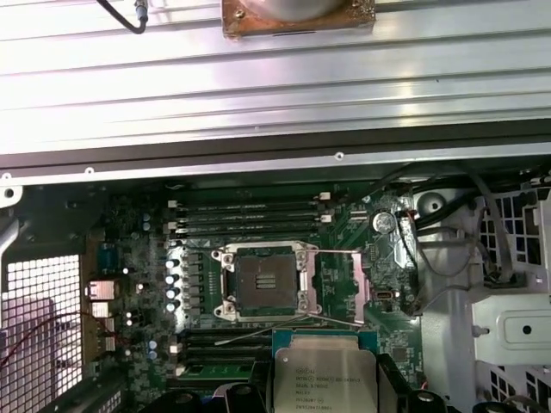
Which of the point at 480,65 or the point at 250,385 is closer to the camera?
the point at 250,385

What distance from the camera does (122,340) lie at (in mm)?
326

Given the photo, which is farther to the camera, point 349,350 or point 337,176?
point 337,176

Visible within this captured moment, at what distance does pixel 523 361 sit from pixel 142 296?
318 millimetres

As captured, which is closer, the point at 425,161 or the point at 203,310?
the point at 425,161

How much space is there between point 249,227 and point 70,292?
164mm

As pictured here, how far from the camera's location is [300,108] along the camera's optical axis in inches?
13.88

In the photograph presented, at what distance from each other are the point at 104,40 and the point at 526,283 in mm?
460

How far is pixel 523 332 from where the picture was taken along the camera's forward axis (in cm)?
22.9

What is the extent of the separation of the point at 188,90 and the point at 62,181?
0.208 metres

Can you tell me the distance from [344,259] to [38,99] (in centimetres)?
37.2

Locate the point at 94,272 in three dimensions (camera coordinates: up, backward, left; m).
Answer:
(-0.058, -0.319, 0.171)

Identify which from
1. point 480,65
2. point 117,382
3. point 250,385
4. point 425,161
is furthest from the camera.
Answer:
point 480,65

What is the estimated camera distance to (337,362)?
0.133m

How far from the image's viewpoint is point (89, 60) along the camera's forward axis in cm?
37.0

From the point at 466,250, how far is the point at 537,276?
0.281 ft

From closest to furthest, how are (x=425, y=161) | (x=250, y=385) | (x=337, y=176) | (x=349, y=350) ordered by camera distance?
(x=250, y=385) → (x=349, y=350) → (x=425, y=161) → (x=337, y=176)

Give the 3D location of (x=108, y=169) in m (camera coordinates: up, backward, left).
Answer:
(0.023, -0.187, 0.093)

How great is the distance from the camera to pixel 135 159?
185 mm

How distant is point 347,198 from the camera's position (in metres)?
0.322

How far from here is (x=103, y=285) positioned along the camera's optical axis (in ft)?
1.007

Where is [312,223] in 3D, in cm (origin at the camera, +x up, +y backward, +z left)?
(-1.2, -32.2, -3.4)

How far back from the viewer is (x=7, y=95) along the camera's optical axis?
37.5 centimetres
